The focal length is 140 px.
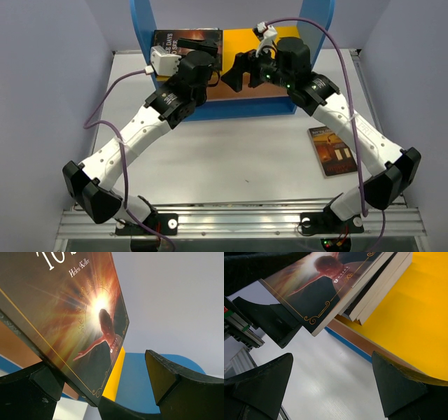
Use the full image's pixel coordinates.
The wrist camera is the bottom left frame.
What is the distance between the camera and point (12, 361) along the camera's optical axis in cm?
27.5

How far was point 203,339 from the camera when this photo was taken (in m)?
0.555

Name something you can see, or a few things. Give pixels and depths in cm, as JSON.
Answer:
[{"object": "top book", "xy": [70, 304], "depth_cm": 10.8}]

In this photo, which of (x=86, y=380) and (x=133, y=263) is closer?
(x=86, y=380)

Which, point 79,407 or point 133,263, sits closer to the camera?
point 133,263

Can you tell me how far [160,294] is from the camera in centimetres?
46.8

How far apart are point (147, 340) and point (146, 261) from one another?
0.362 m

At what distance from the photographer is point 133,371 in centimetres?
46.8

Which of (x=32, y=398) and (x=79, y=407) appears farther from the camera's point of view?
(x=79, y=407)

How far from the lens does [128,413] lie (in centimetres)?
21.4

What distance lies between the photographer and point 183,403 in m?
0.073

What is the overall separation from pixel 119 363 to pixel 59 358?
15.24 inches

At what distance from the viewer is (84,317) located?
0.405ft

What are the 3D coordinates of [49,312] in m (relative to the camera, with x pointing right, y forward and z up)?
(-0.042, 0.089, 0.017)

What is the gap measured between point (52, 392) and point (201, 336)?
1.972ft

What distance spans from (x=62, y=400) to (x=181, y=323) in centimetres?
59.3

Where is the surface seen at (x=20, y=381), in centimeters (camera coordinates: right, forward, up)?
(-5.0, 7.3, -2.3)

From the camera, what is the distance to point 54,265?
0.093 meters
